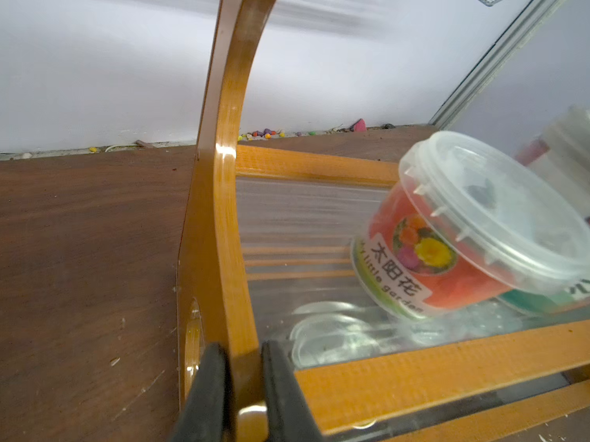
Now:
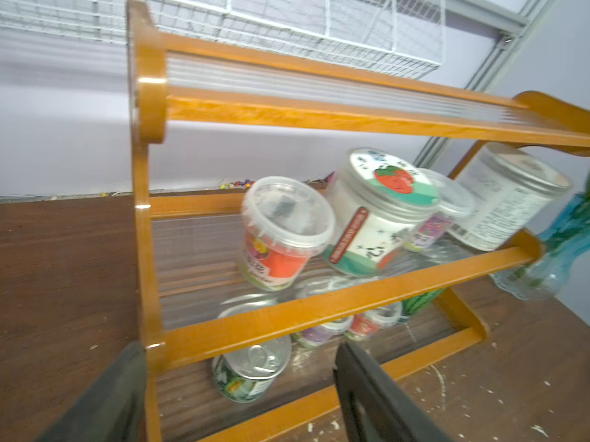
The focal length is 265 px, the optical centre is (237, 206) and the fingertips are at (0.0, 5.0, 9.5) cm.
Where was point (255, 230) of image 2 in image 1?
[442, 225]
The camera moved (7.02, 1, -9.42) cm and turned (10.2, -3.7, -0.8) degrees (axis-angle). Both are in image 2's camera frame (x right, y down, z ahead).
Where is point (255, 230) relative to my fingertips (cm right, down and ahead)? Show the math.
Same point in image 1: (442, 225)
Lens distortion: small
Corrected for the turn = (442, 225) rotated by (-10.2, 3.7, 0.8) degrees = (477, 279)
Shift in x = 477 - 255 = 222 px
Pixels from centre = 477 - 237 = 240 px
Depth = (focal length * move right - pixels from centre * move ahead) / shift = (265 * 7.02 - 240 * (-9.42)) / 222 = (1860.3 - (-2260.8)) / 222 = 4121.1 / 222 = 18.6 cm
Right of the camera = (x - centre x) * depth / focal length = (255 - 237) * 18.6 / 265 = 1.3 cm
Down from the camera = (y - centre y) * depth / focal length = (230 - 206) * 18.6 / 265 = 1.7 cm
From the fingertips = (right, down, depth) - fingertips = (1.3, 1.7, 18.6) - (0.0, 5.0, 9.5) = (1.3, -3.3, 9.1) cm
Between the fingers? no
